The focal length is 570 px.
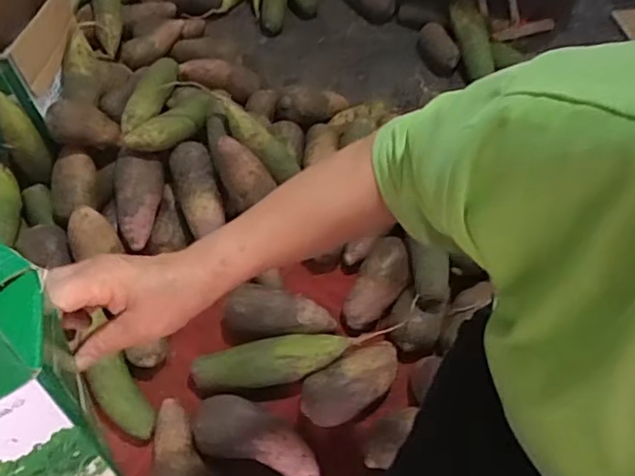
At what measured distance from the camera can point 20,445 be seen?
0.326m

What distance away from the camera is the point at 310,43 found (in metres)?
1.257

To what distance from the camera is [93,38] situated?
110.0cm

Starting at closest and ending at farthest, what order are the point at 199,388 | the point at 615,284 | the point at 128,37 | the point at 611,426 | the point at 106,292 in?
1. the point at 615,284
2. the point at 611,426
3. the point at 106,292
4. the point at 199,388
5. the point at 128,37

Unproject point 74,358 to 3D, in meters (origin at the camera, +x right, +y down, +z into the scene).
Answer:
(-0.170, 0.085, 0.393)

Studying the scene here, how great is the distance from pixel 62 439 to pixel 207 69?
79.3 centimetres

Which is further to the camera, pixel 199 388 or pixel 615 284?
pixel 199 388

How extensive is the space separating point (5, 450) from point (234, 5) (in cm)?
114.4

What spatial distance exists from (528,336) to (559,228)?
3.03 inches

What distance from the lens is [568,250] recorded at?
0.277 m

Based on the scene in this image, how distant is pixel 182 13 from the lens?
124.2cm

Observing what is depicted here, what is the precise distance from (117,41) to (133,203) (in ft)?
1.399

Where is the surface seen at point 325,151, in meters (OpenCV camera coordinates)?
(0.012, -0.144, 0.954)

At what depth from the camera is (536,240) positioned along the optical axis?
294 millimetres

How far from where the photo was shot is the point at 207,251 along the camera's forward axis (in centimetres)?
41.5

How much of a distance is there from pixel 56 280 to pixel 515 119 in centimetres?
30.0

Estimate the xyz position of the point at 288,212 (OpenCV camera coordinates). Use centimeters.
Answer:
(-2.2, -1.9, 42.7)

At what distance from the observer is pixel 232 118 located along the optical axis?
0.891 m

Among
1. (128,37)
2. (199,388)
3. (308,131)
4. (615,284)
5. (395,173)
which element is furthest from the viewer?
(128,37)

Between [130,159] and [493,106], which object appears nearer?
[493,106]

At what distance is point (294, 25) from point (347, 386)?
32.02 inches

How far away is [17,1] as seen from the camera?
1.055 meters
